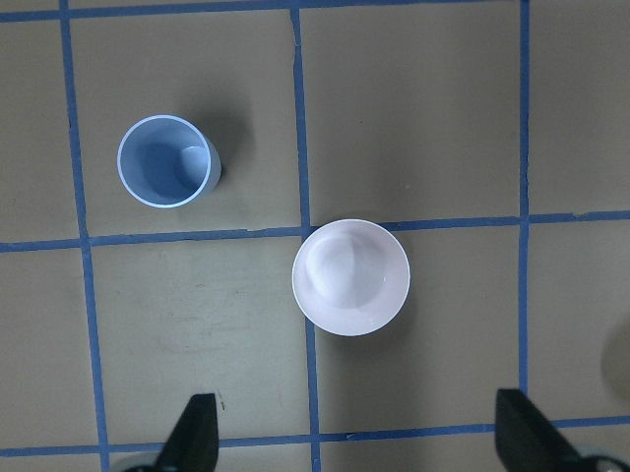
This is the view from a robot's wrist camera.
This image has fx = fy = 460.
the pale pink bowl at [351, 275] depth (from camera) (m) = 0.508
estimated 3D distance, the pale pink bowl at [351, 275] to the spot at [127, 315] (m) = 0.255
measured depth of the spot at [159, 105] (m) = 0.488
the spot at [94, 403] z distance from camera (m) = 0.527
